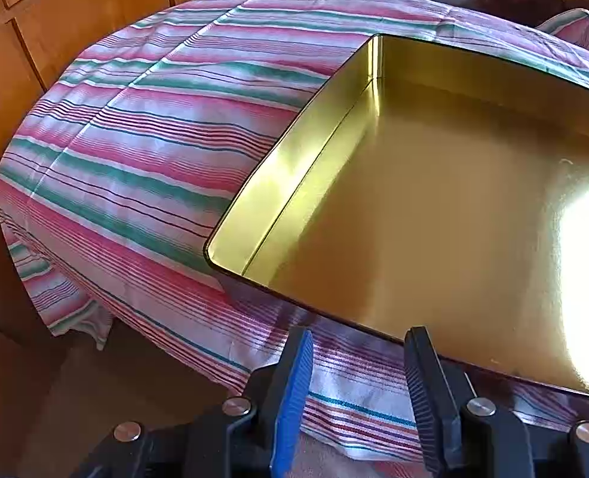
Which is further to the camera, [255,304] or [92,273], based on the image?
[92,273]

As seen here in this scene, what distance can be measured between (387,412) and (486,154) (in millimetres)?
210

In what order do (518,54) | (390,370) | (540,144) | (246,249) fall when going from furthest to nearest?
(518,54) → (540,144) → (246,249) → (390,370)

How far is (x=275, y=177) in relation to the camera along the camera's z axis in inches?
8.99

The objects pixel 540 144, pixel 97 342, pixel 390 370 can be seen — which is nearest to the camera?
pixel 390 370

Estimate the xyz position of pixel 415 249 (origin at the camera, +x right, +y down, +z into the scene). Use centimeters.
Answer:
(7.6, 0.7, 22.3)

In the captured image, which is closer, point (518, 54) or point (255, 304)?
point (255, 304)

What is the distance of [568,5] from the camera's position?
501 mm

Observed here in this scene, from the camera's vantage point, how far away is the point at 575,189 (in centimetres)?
22.9

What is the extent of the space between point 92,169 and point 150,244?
134 mm

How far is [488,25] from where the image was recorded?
0.40 meters

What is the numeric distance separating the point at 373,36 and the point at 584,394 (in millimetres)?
320

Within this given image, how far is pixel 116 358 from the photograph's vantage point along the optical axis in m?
0.70

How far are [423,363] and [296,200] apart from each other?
0.18 metres

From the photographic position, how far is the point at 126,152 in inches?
12.70

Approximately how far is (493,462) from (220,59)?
0.45 metres

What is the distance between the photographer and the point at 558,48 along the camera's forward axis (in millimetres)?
354

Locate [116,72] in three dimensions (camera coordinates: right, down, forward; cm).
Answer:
(-26.0, -22.8, 43.6)

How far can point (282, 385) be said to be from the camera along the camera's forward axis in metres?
0.09

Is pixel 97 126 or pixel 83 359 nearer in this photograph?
pixel 97 126

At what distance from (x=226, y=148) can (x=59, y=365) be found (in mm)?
749

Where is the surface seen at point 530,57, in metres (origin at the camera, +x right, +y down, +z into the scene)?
(0.276, -0.226, 0.337)

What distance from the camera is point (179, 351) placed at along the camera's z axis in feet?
0.73
